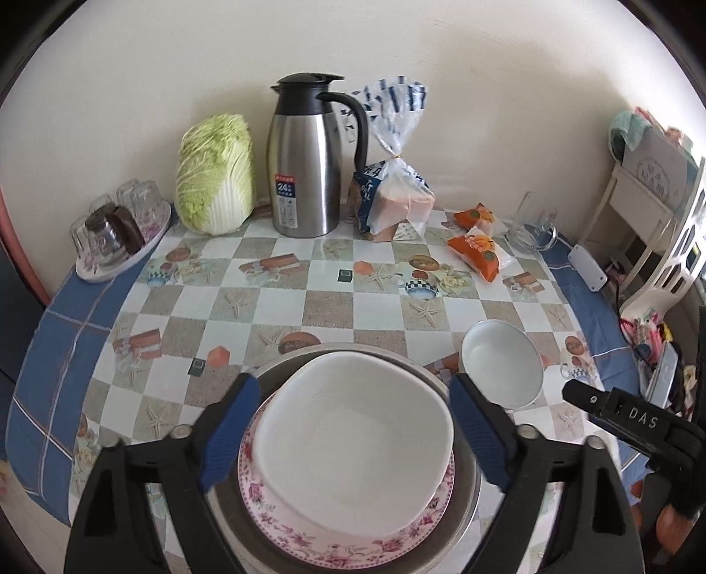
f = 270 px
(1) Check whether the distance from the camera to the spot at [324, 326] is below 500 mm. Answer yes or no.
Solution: Yes
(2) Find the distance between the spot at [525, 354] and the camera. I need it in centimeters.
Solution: The spot at [525, 354] lies at roughly 28.1 cm from the camera.
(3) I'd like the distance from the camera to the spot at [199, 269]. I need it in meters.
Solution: The estimated depth of the spot at [199, 269] from the camera is 0.392 m.
